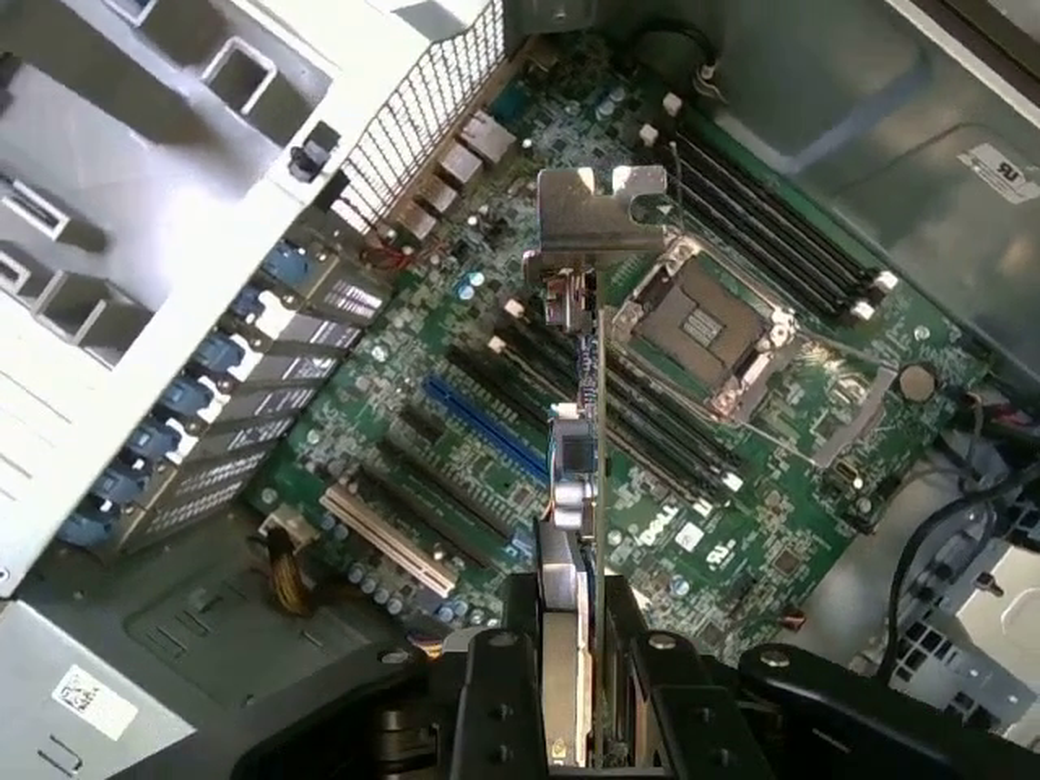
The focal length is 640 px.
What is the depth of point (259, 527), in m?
0.353
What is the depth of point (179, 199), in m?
0.360
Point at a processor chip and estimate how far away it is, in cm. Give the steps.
Location: (702, 325)
Edges: (665, 295), (743, 356)
Span in pixels = √((743 - 665)² + (356 - 295)²) = 99 px
Real span ≈ 5.4 cm
Distance from the camera = focal length · real span / span in pixels = 640 · 5.4 / 99 = 34.9 cm
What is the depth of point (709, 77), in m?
0.319
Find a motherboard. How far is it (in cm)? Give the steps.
Location: (782, 374)
Edges: (396, 250), (822, 575)
Span in pixels = √((822 - 396)² + (575 - 250)²) = 536 px
Real span ≈ 29.3 cm
Distance from the camera = focal length · real span / span in pixels = 640 · 29.3 / 536 = 35.0 cm
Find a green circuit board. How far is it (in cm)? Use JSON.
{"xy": [717, 572], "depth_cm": 35.3}
